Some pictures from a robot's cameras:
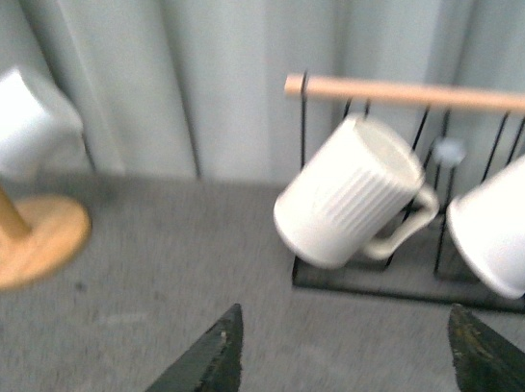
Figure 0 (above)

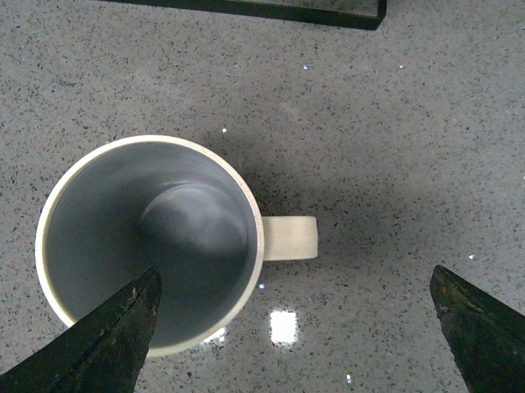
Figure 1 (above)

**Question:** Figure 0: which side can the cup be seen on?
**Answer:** Right.

